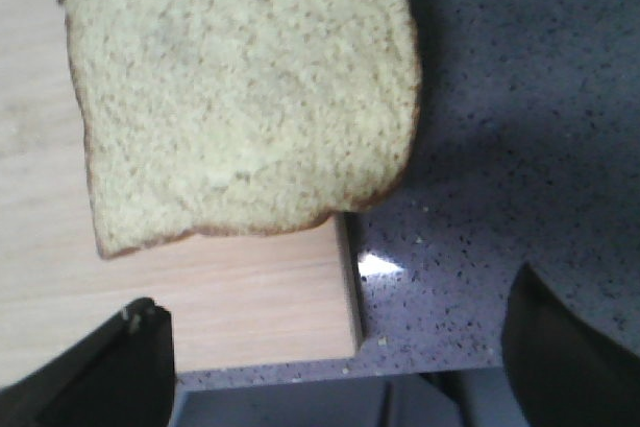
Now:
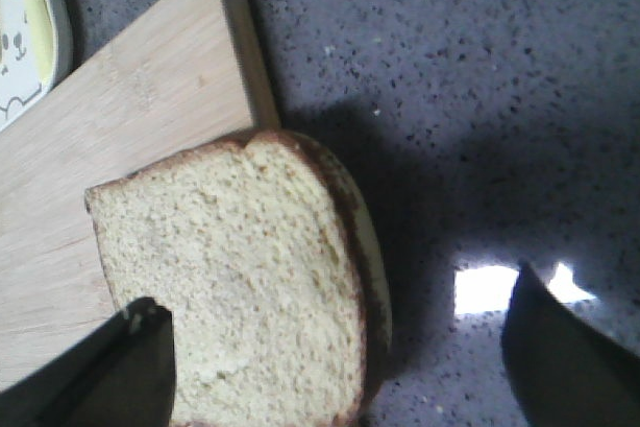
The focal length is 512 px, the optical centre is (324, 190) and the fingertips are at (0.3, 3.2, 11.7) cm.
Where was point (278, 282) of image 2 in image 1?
[334, 77]
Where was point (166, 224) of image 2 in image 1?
[191, 21]
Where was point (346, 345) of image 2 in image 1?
[397, 129]
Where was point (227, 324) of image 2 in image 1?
[263, 120]
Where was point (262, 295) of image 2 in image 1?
[312, 91]
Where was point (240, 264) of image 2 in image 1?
[289, 62]
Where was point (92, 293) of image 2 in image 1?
[5, 122]
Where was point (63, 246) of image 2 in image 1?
out of view
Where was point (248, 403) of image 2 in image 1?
[276, 195]
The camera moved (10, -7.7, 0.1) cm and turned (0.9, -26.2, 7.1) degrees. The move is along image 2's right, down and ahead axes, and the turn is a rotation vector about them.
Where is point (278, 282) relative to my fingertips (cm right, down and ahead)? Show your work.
Match in image 1: (334, 77)
Lens distortion: small
With the camera's turn undone = (334, 77) rotated by (-0.9, 26.2, -7.1) degrees = (571, 57)
Parallax in x = 571 - 278 = 293 px
Pixels from centre = 571 - 324 = 247 px
Depth = (focal length * move right - pixels from centre * move ahead) / parallax = (512 * 10 - 247 * 0.1) / 293 = (5120 - 24.7) / 293 = 5095.3 / 293 = 17.4 cm
Right of the camera = (x - centre x) * depth / focal length = (278 - 324) * 17.4 / 512 = -1.6 cm
Down from the camera = (y - centre y) * depth / focal length = (282 - 190) * 17.4 / 512 = 3.1 cm
From the fingertips = (right, down, depth) - fingertips = (-1.6, 3.1, 17.4) - (0.3, 3.2, 11.7) = (-1.9, -0.1, 5.7) cm
Between the fingers? no
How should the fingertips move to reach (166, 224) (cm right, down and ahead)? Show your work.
Match in image 1: (191, 21)
Lens distortion: small
With the camera's turn undone = (191, 21) rotated by (-0.9, 26.2, -7.1) degrees = (410, 36)
Parallax in x = 410 - 166 = 244 px
Pixels from centre = 410 - 324 = 86 px
Depth = (focal length * move right - pixels from centre * move ahead) / parallax = (512 * 10 - 86 * 0.1) / 244 = (5120 - 8.6) / 244 = 5111.4 / 244 = 20.9 cm
Right of the camera = (x - centre x) * depth / focal length = (166 - 324) * 20.9 / 512 = -6.4 cm
Down from the camera = (y - centre y) * depth / focal length = (224 - 190) * 20.9 / 512 = 1.4 cm
From the fingertips = (right, down, depth) - fingertips = (-6.4, 1.4, 20.9) - (0.3, 3.2, 11.7) = (-6.7, -1.8, 9.2) cm
Between the fingers? no
